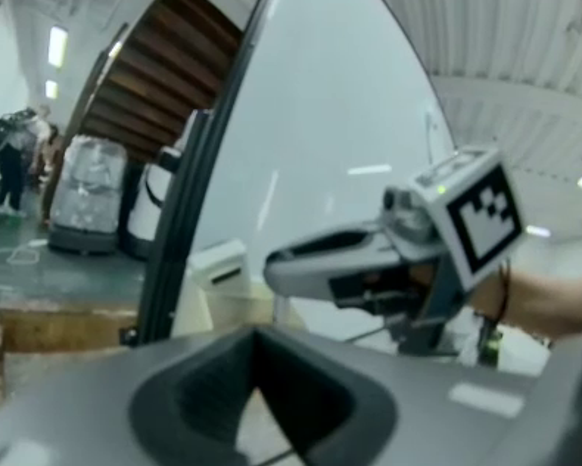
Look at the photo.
Which one is less deep in the scene, the white board at (324, 103) or the surface at (341, 167)?
Answer: The white board at (324, 103)
I need to know: is the surface at (224, 30) over 0.68 m from the camera? Reply YES or NO.
Answer: YES
Looking at this photo, would you say the surface at (156, 83) is nearer to the camera than the surface at (439, 313)? Reply YES or NO.
Answer: NO
closest to cam between the surface at (111, 83) and the surface at (64, 270)?
Answer: The surface at (64, 270)
How far does the camera sit from the surface at (332, 176) (m)? Roughly is fine.
Answer: 0.36 m
Distance, the surface at (111, 83) to the white board at (324, 103) (m)? Roughly is fine.
Answer: 2.68 m
Please compute the straight-line distance between the surface at (224, 30) and the surface at (439, 313). In m, please. Roughly is fine.
Answer: 2.40 m
